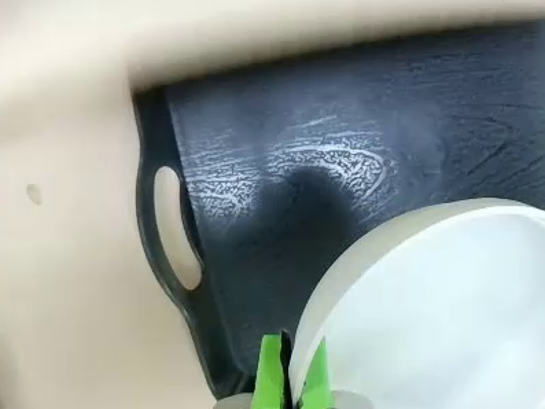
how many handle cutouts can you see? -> one
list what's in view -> black tray, white round dish, green gripper fingers, pale surface
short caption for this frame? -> Green-tipped gripper at the rim of a white dish
What is the depth value of the tray at pixel x=353, y=162? -> 13.7 inches.
Depth reading at the spot at pixel x=246, y=347? -> 14.1 inches.
Give me the range from the camera to the spot at pixel x=288, y=198. -> 13.7 inches.
